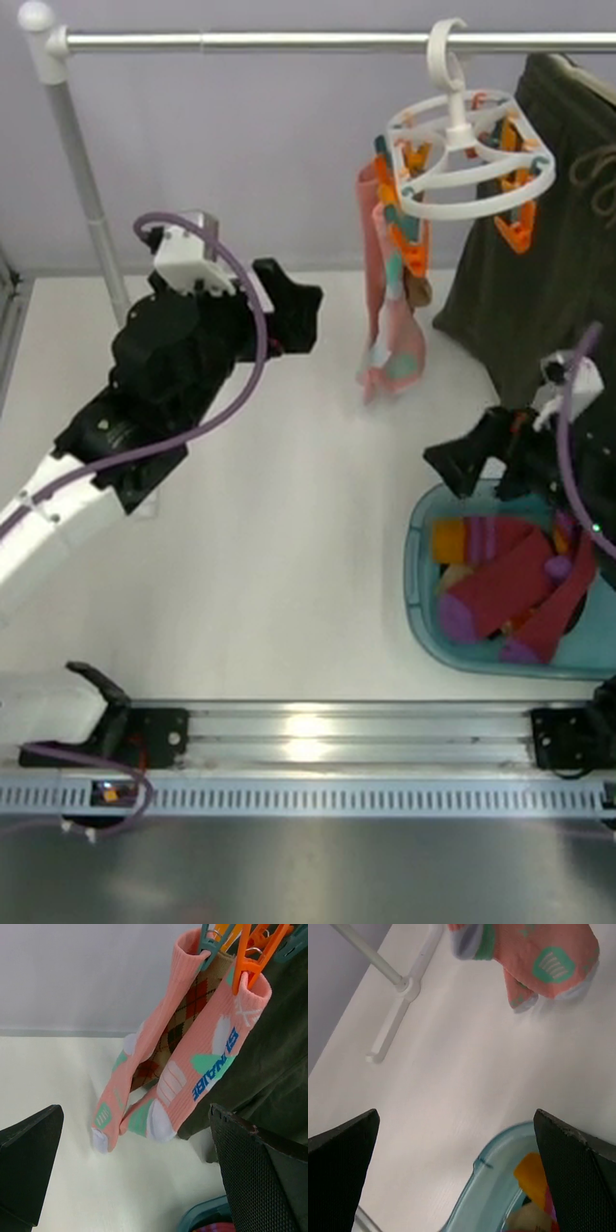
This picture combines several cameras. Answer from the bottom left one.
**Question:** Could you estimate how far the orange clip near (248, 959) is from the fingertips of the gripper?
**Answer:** I'd put it at 14.0cm.

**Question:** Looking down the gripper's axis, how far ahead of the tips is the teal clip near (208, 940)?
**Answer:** Still 15.1cm.

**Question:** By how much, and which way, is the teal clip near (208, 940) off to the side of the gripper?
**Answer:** Roughly 6.5cm to the right for the teal clip near (208, 940).

